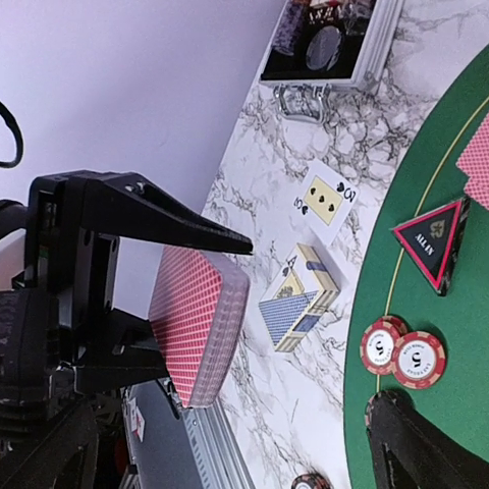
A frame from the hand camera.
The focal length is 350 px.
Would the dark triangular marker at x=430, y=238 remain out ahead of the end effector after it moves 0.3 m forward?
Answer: no
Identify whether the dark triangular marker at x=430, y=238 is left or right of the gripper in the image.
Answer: right
